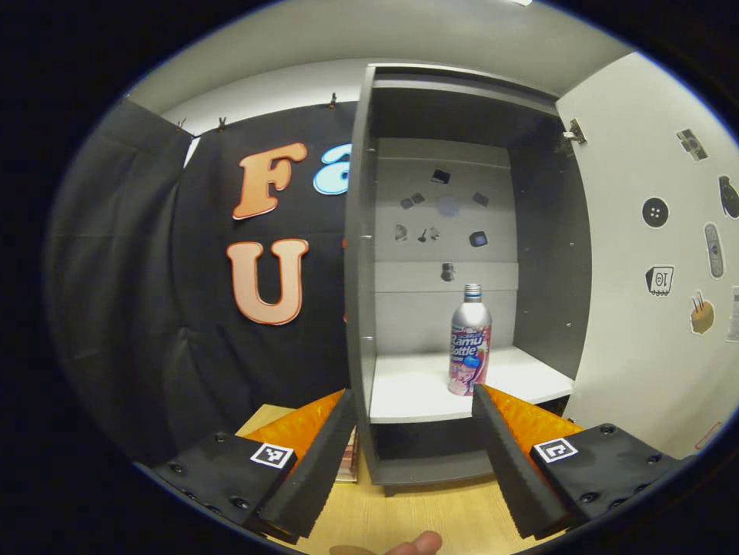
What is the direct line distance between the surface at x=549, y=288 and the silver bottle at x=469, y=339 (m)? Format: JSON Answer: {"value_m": 0.245}
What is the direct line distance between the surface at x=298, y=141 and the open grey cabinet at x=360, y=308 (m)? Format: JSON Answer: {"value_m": 0.851}
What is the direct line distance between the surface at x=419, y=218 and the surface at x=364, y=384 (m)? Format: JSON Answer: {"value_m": 0.440}
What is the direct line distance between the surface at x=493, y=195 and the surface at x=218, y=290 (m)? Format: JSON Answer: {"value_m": 0.974}
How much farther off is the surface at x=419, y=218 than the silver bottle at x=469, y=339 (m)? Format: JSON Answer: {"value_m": 0.242}
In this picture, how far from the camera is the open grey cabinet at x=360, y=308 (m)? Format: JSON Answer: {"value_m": 0.298}
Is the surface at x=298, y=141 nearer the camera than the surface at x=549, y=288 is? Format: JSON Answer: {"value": false}
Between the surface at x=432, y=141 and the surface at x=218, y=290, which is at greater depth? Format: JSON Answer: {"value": "surface at x=218, y=290"}
